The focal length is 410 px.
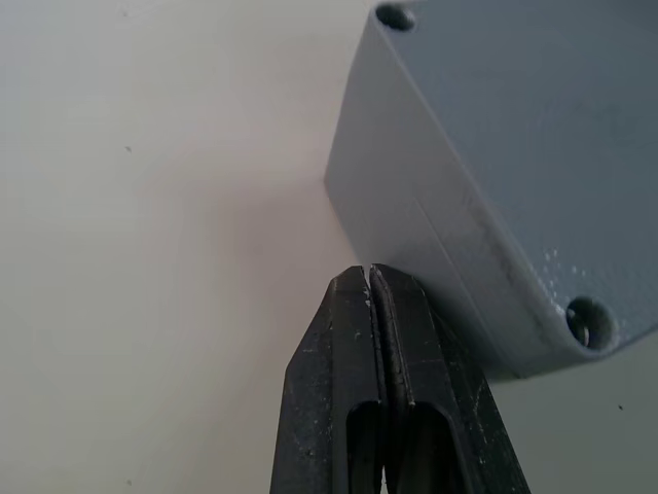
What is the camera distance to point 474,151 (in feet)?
0.210

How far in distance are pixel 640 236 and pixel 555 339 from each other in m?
0.024

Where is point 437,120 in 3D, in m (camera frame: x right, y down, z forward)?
(0.017, -0.020, 0.065)

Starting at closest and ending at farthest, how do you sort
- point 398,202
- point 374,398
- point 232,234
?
point 374,398 < point 398,202 < point 232,234

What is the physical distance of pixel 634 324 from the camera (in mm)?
60

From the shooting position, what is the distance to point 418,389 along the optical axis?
0.189 ft

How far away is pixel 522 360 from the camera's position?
0.220ft

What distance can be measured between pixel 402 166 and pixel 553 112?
1.06 inches

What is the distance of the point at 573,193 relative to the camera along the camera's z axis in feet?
0.215

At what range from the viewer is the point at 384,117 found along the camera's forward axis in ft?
0.250

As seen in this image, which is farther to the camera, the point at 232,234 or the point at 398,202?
the point at 232,234

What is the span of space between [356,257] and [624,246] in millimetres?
64

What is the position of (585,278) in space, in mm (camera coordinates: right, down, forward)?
(39, 5, 62)

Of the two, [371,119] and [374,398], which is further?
[371,119]

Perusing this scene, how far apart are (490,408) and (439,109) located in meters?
0.047

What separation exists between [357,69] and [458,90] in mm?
22

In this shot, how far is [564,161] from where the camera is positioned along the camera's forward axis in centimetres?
6.7

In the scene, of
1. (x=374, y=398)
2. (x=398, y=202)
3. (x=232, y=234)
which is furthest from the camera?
(x=232, y=234)

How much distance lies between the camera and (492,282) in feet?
0.214

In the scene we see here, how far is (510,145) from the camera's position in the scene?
65 millimetres

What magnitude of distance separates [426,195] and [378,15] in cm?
3.3

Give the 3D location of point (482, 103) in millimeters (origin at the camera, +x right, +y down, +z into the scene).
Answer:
(25, -23, 67)
